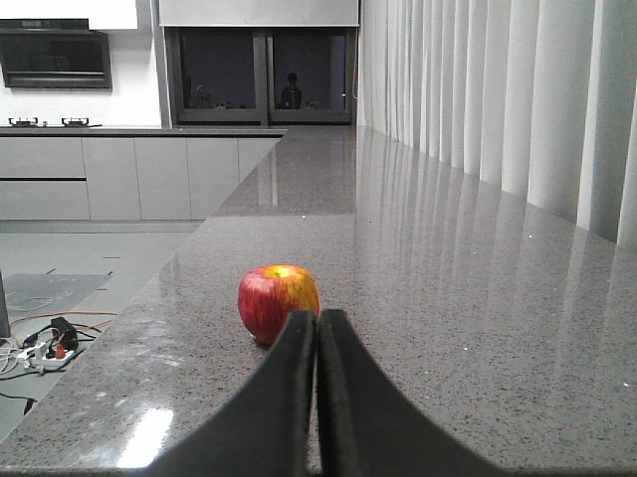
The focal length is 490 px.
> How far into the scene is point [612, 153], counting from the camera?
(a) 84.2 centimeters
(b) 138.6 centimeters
a
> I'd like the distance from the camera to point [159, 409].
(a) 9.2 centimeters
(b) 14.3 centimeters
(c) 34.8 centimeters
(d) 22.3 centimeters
c
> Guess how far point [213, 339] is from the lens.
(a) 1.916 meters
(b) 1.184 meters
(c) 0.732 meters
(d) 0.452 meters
d
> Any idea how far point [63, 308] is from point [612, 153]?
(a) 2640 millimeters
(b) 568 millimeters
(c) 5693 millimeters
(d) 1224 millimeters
a
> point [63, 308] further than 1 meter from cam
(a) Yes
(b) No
a
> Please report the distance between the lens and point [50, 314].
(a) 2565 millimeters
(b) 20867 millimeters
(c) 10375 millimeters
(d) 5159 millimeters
a
